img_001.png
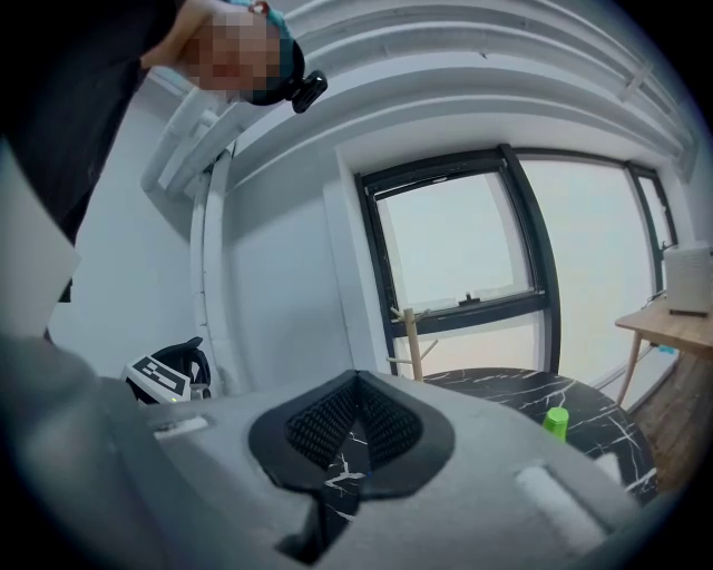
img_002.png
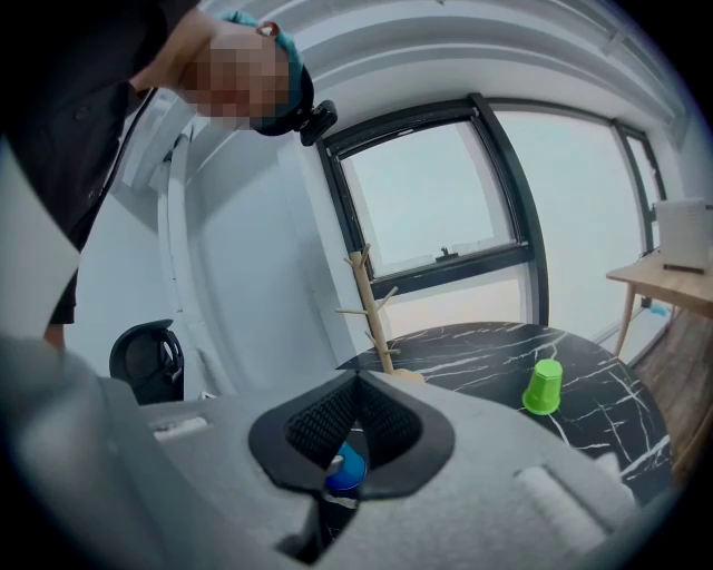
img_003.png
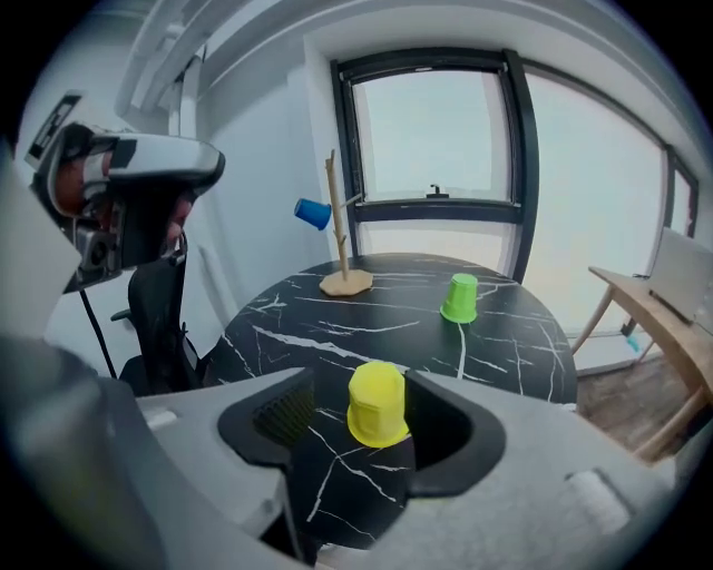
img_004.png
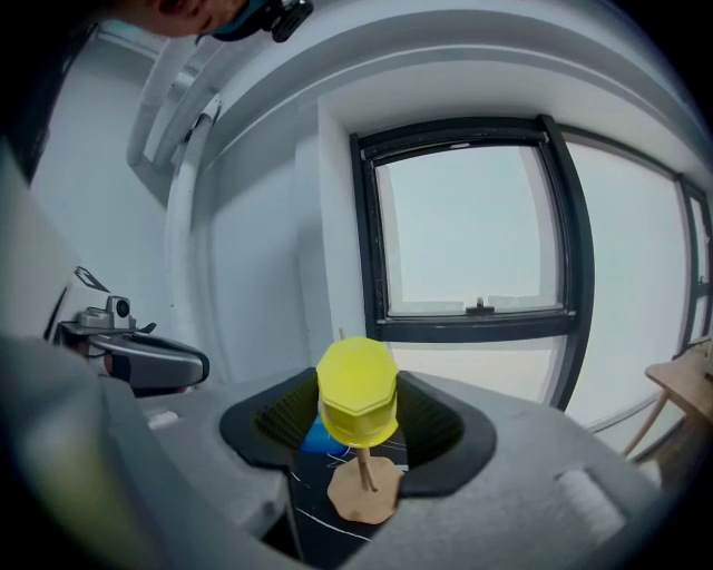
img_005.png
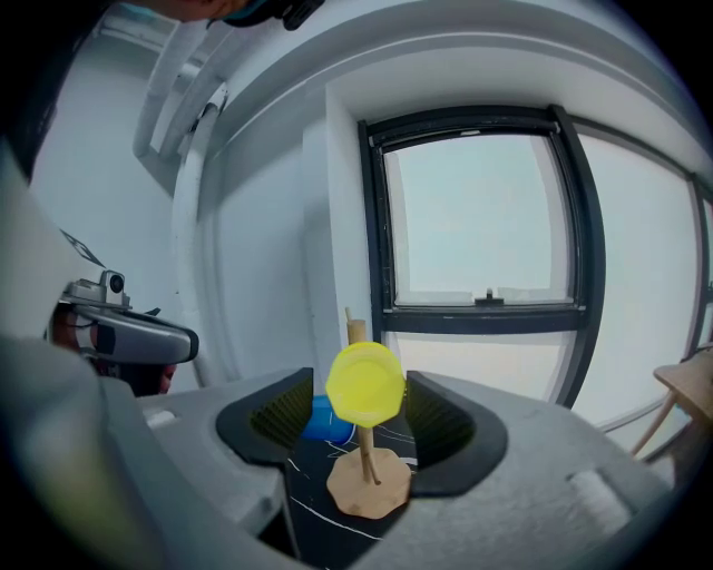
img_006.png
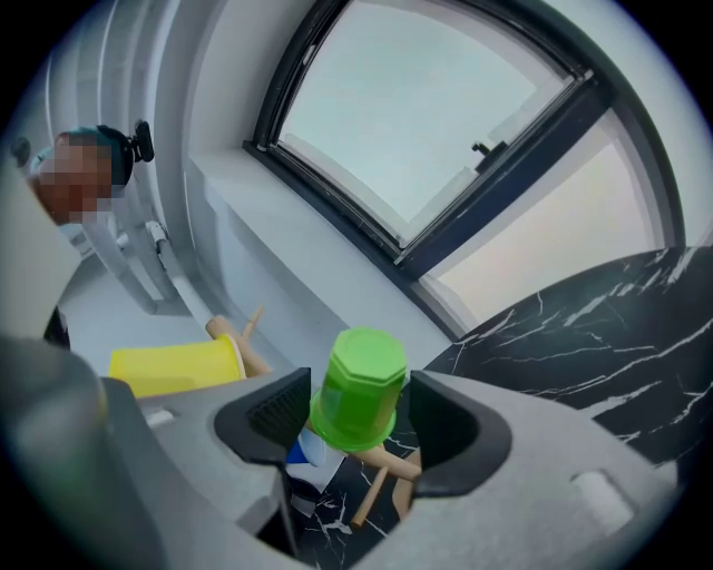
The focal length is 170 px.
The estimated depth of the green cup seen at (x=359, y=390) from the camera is 8 centimeters.
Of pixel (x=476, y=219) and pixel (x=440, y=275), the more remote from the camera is pixel (x=440, y=275).
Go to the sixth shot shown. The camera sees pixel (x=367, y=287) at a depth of 49 centimeters.
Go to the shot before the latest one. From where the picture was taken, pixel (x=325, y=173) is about 41 centimeters away.
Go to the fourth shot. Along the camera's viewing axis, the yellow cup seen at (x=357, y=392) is 8 centimeters out.
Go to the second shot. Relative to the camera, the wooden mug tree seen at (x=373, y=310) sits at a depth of 33 centimeters.
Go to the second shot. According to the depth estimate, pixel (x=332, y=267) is 59 centimeters from the camera.
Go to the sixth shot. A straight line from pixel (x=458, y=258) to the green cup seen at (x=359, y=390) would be 56 centimeters long.
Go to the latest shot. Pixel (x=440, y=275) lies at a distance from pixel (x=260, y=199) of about 66 centimeters.
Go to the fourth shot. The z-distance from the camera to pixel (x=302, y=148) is 44 centimeters.
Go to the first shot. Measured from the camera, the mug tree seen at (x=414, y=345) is 35 centimeters away.
